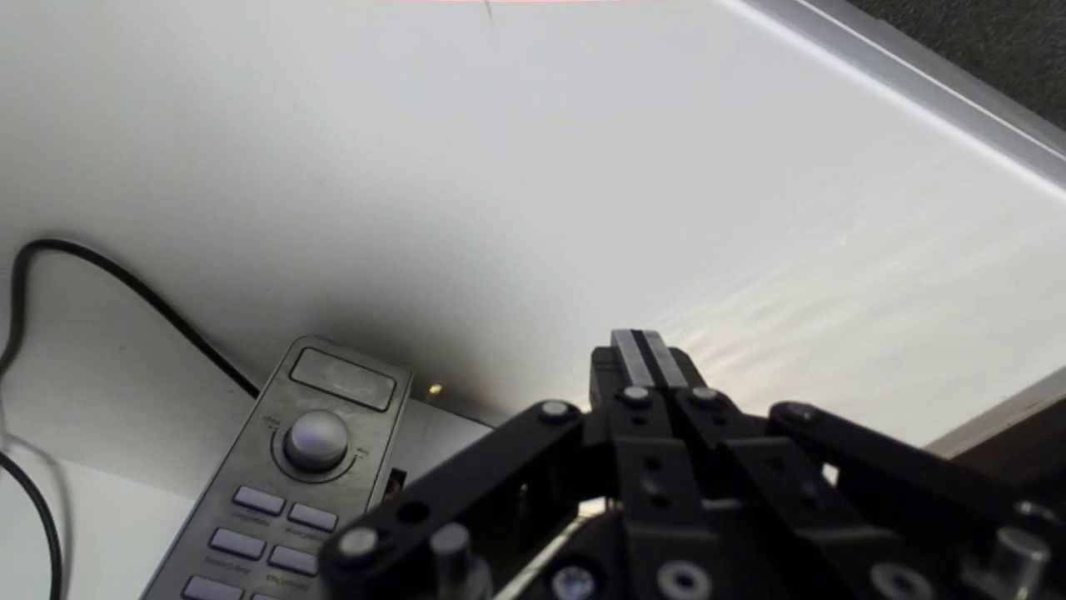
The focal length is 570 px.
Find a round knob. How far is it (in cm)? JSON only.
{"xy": [317, 441], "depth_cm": 30.2}
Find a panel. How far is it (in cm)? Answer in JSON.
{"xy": [249, 466], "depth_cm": 29.0}
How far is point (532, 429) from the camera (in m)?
0.12
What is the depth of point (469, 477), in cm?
10.0
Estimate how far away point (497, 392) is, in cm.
40.6
